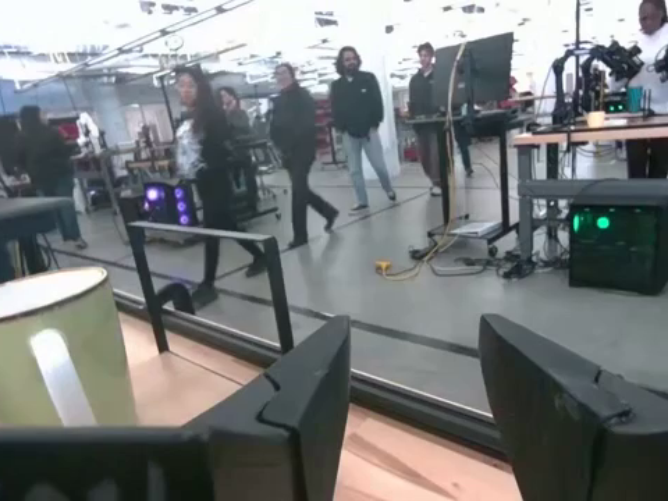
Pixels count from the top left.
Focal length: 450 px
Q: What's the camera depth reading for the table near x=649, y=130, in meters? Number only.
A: 2.19
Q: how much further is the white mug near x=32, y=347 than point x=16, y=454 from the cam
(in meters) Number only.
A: 0.25
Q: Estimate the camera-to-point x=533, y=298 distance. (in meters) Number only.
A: 2.45
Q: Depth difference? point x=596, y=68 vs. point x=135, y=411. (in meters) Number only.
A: 2.35
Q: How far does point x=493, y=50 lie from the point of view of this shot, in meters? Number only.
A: 2.84
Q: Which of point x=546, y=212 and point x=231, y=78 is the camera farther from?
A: point x=231, y=78
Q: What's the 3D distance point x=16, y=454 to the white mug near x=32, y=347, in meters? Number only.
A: 0.29
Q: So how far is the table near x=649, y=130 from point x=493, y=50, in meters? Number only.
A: 1.10
